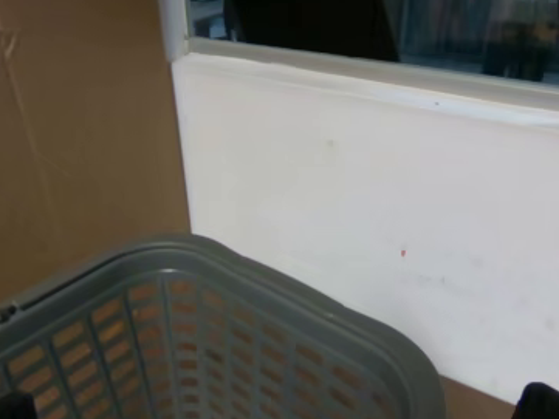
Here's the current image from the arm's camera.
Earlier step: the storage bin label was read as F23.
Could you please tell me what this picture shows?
A grey plastic basket with a grid of openings sits in front of a white panel, with a brown surface to the left and a dark glass window above.
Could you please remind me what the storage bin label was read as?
The storage bin label was read as F23.
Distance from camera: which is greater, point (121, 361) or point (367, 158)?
point (367, 158)
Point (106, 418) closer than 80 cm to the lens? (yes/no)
yes
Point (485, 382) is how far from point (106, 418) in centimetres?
46.4 cm
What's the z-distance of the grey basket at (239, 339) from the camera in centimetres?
42.8 cm
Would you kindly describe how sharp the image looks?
Slightly soft and blurry
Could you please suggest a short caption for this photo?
Grey plastic basket beside a white panel
